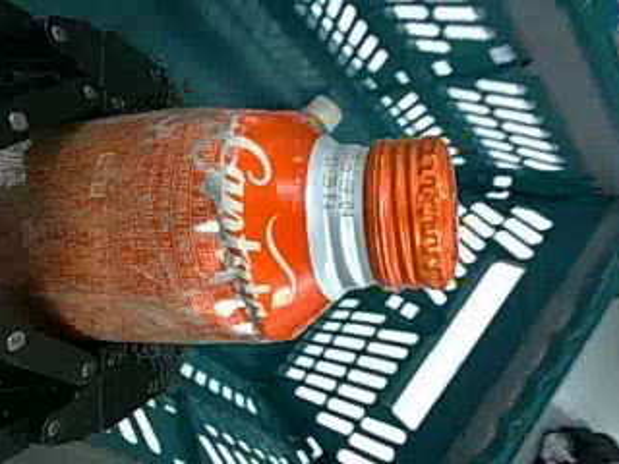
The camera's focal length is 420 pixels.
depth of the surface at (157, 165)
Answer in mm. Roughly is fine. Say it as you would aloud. one hundred twenty-two millimetres
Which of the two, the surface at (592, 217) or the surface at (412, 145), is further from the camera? the surface at (592, 217)
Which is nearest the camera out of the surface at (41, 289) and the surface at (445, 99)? the surface at (41, 289)
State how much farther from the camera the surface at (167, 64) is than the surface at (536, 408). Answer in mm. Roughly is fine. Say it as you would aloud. one hundred ten millimetres
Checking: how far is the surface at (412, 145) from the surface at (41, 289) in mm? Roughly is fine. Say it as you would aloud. one hundred twenty-one millimetres
